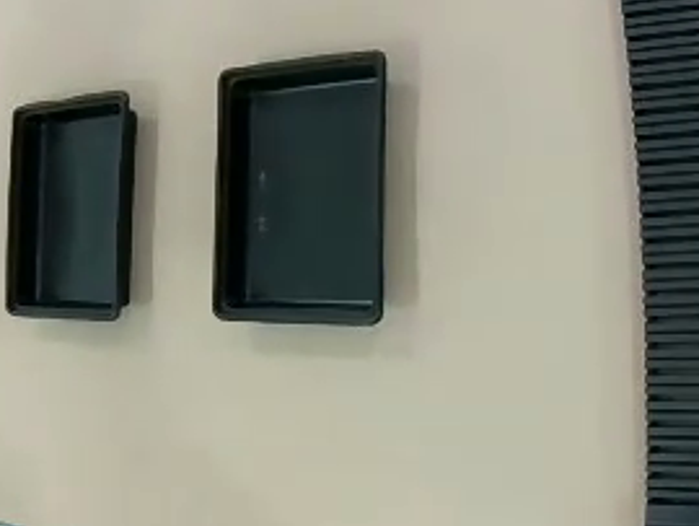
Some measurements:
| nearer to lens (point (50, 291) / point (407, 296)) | Point (407, 296). |
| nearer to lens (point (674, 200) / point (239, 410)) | Point (674, 200). |
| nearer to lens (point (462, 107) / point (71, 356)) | Point (462, 107). |
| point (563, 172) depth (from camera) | 0.597 metres. |
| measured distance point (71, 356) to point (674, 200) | 0.527 metres. |
